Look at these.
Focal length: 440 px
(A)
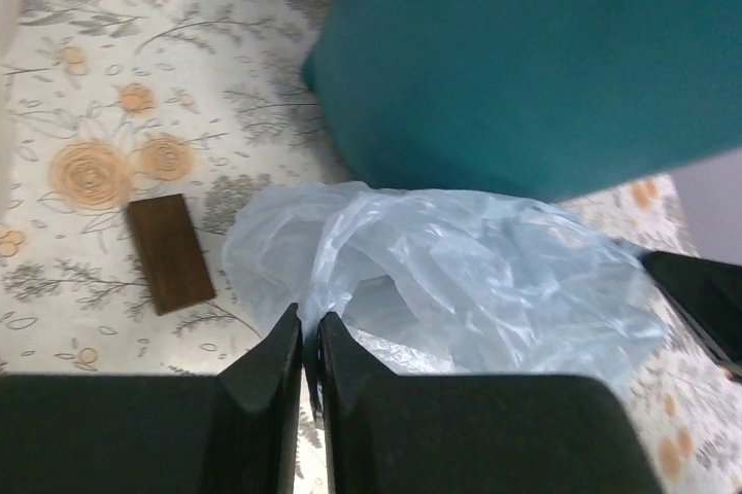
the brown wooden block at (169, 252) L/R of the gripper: Left.
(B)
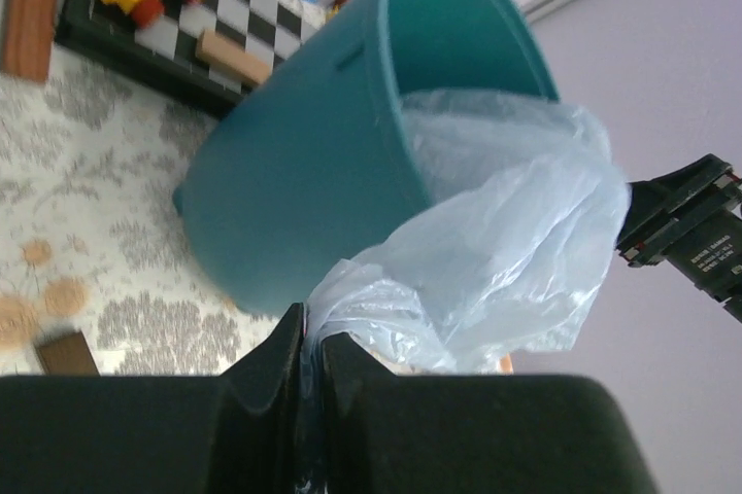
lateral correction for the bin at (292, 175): Left.
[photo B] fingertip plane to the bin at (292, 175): 12.3 cm.
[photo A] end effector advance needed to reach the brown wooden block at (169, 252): 6.5 cm.
